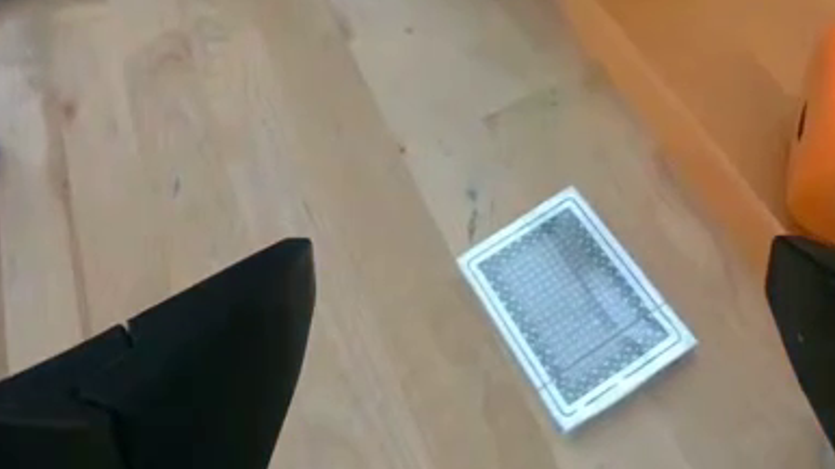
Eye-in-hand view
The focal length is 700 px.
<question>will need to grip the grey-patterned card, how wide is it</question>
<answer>Around 67 millimetres.</answer>
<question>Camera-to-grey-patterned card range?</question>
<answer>Around 302 millimetres.</answer>
